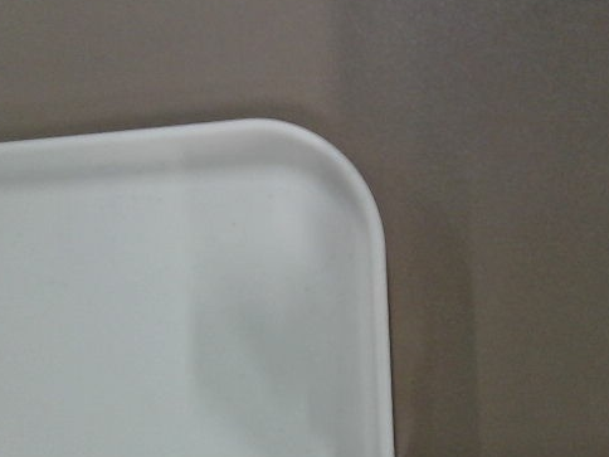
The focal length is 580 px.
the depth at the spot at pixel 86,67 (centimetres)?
18.2 centimetres
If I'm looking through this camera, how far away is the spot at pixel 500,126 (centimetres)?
14.7 centimetres
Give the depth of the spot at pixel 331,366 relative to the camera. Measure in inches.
6.3 inches
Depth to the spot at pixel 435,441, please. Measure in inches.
6.1 inches
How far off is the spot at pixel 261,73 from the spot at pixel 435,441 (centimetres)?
11.2 centimetres
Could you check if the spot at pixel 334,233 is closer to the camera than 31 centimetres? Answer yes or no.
yes
